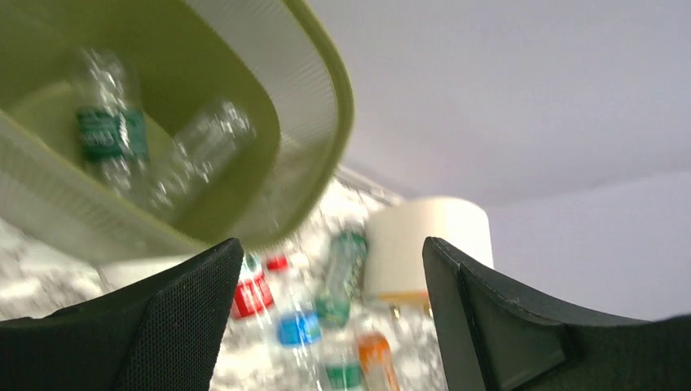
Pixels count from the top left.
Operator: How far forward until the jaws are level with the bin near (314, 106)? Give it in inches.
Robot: Close to 8.9 in.
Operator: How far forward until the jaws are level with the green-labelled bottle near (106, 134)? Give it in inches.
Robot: Close to 8.4 in.
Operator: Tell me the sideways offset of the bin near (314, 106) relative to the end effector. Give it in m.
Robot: 0.027 m to the left, more or less.
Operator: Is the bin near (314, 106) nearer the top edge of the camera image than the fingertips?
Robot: Yes.
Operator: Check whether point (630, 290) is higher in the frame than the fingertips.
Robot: No.
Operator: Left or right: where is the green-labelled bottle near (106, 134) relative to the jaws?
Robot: Left, as far as I can tell.
